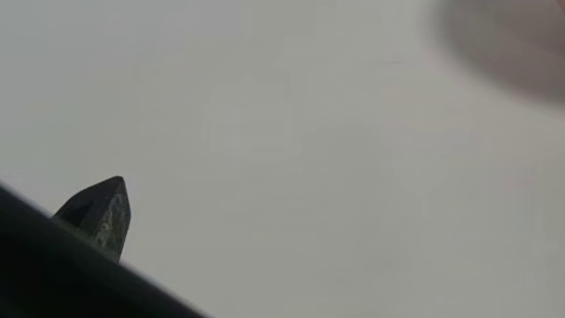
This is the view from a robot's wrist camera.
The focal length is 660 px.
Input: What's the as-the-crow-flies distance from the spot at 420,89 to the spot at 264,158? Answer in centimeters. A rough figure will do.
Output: 8 centimeters
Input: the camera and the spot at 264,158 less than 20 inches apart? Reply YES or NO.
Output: YES.
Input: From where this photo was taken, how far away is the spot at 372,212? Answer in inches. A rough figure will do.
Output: The spot at 372,212 sits about 9 inches away.
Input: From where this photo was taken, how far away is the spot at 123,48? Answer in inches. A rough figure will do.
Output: Around 14 inches.
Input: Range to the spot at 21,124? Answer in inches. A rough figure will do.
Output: It's 12 inches away.
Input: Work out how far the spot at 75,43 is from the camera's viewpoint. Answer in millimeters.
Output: Looks like 360 millimeters.
